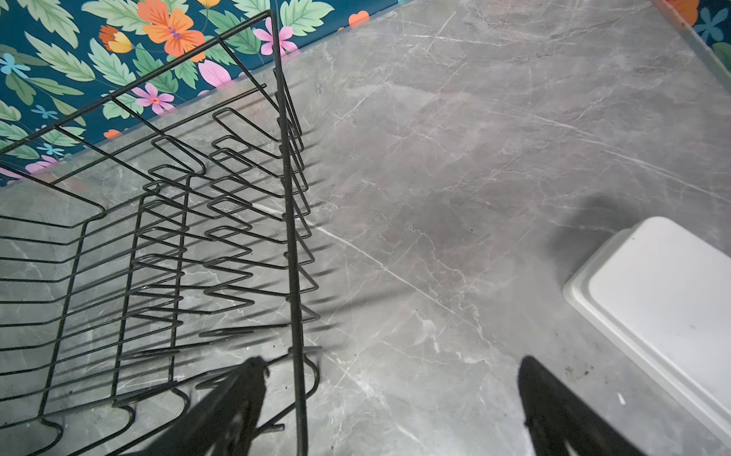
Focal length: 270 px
Input: Compare the depth of point (657,226) and point (442,38); which is closer to the camera?
Output: Point (657,226)
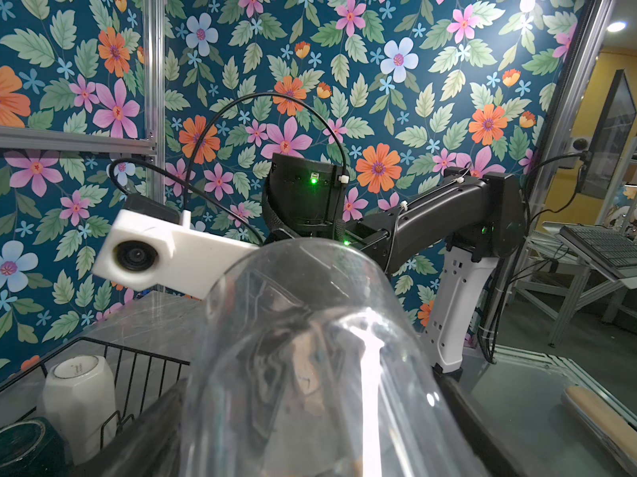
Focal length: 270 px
Input: Compare the depth of point (101,67) and point (522,358); which is closer to the camera?
Output: Point (101,67)
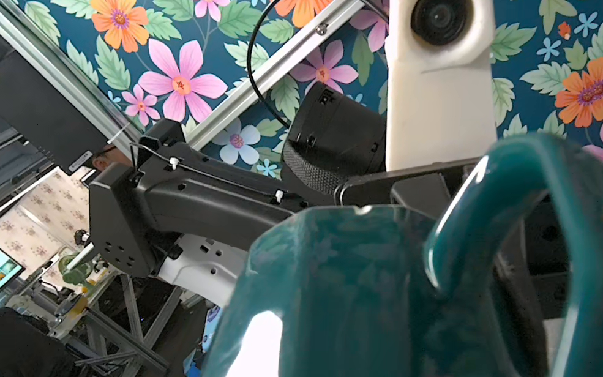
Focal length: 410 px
Input: Compare the depth of point (510,32) and point (228,98); which is closer to the camera?
Output: Point (510,32)
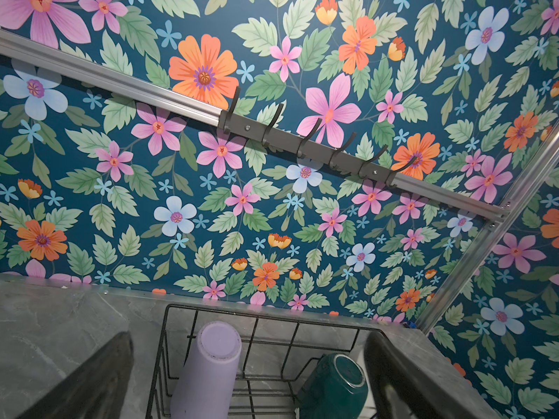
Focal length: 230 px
Input: Compare the depth of point (253,279) and point (233,167); which is closer to the camera?
Output: Point (233,167)
